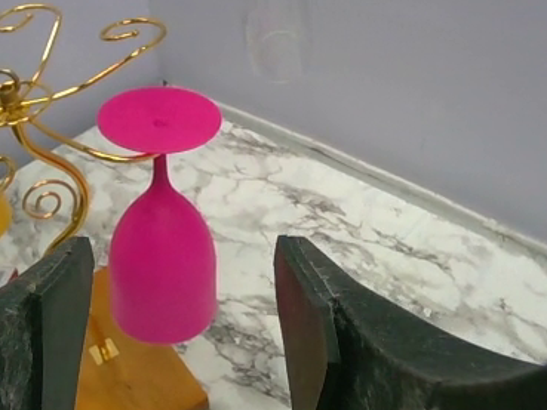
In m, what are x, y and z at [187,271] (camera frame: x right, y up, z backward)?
(-0.058, -0.045, -0.393)

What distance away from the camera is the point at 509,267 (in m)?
0.697

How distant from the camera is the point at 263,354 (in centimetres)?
60.8

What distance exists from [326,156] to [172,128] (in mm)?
539

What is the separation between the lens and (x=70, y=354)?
11.9 cm

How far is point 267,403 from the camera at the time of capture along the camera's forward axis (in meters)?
0.567

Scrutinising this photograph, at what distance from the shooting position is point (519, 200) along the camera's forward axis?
28.62 inches

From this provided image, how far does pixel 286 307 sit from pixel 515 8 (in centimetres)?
57.4

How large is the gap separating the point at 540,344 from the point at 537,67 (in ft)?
0.924

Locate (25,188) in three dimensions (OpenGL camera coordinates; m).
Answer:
(-0.359, 0.023, -0.812)

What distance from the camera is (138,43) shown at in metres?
0.991

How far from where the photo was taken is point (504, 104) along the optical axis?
2.201 ft

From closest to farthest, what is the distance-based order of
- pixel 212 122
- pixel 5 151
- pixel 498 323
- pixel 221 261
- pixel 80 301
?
pixel 80 301 < pixel 212 122 < pixel 498 323 < pixel 221 261 < pixel 5 151

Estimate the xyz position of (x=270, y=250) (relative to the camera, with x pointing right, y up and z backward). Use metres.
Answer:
(-0.005, -0.055, -0.717)

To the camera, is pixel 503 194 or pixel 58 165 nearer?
pixel 58 165

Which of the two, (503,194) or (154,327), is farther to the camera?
(503,194)

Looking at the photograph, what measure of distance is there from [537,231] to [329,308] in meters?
0.705

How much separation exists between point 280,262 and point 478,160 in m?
0.643

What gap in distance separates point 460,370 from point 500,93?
25.79 inches

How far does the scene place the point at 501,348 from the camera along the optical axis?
2.017 ft

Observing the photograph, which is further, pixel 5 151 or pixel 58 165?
pixel 5 151

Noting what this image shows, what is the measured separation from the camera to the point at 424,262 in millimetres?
703

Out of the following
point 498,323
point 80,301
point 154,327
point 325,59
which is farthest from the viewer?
point 325,59
